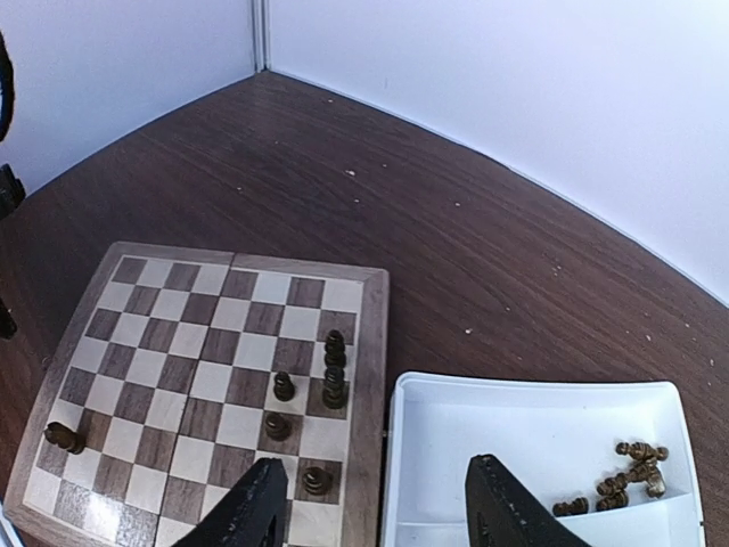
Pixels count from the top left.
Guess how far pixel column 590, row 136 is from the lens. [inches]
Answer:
Approximately 17.8 inches.
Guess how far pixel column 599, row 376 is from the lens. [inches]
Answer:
Approximately 12.7 inches.
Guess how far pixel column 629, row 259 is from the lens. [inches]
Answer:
Approximately 17.2 inches.
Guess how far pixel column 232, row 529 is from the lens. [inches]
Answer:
Approximately 2.4 inches.
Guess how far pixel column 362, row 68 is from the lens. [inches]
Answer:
Approximately 24.1 inches.
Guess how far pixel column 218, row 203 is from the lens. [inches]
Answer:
Approximately 16.8 inches.
